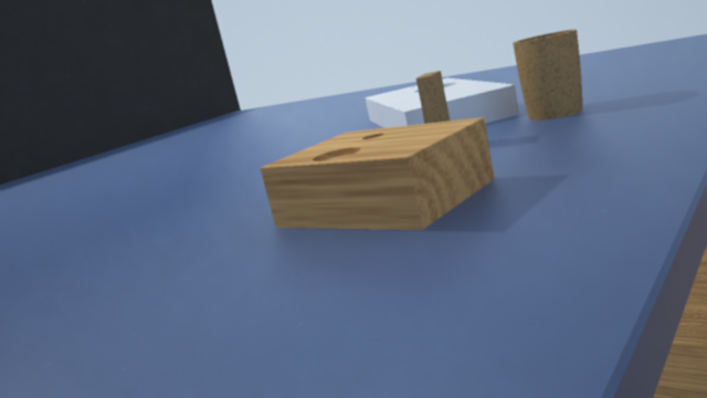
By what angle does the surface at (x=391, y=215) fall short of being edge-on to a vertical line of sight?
~0 degrees.
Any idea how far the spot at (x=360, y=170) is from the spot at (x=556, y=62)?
~261 mm.
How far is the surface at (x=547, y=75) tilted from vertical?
~3 degrees.
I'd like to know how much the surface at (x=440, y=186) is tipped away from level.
~90 degrees.
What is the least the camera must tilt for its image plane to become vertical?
~14 degrees.
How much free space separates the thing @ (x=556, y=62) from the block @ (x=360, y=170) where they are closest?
~167 mm.
